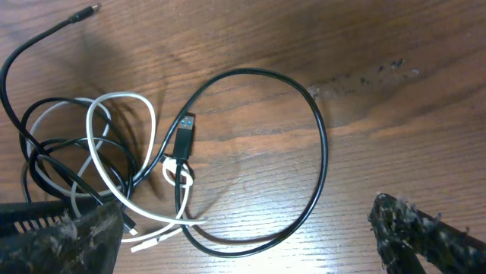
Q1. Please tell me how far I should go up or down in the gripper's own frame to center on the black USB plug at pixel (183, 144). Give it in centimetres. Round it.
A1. Move the gripper 3 centimetres down.

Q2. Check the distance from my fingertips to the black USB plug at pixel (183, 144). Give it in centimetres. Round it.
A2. Around 14 centimetres, I'd say.

